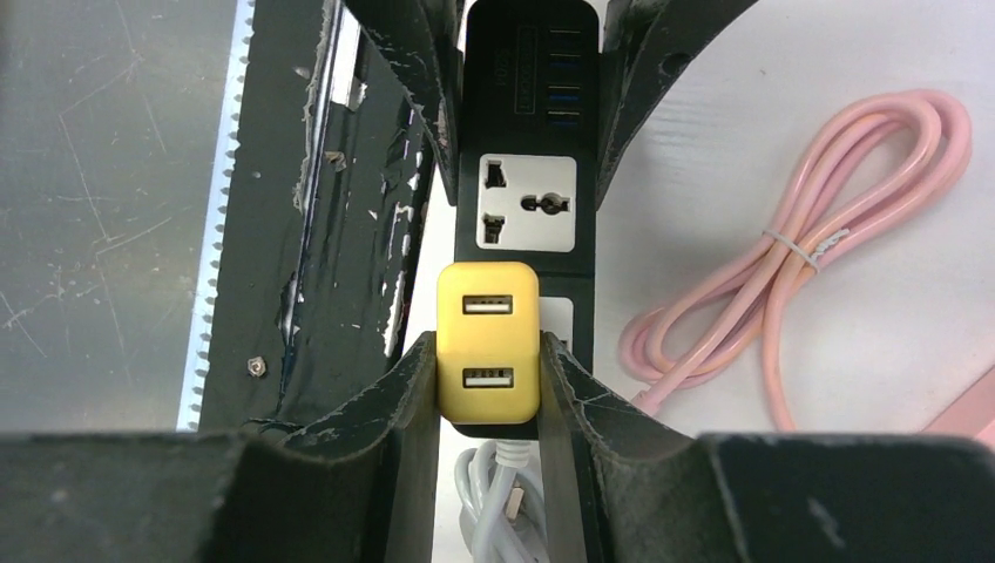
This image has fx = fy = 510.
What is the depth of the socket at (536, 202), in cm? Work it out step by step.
Real size ~ 3.4 cm
Opposite edges: (478, 201), (576, 204)
Size in the image = sqrt((576 - 478)**2 + (204 - 201)**2) = 98 px
Distance = focal length * real size / size in the image = 510 * 3.4 / 98 = 17.7 cm
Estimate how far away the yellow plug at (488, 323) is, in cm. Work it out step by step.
Real size ~ 4.0 cm
Opposite edges: (488, 262), (488, 424)
Size in the image = 424 - 262 = 162 px
Distance = focal length * real size / size in the image = 510 * 4.0 / 162 = 12.6 cm
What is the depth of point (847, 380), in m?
0.231
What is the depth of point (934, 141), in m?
0.197
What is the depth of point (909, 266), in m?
0.225
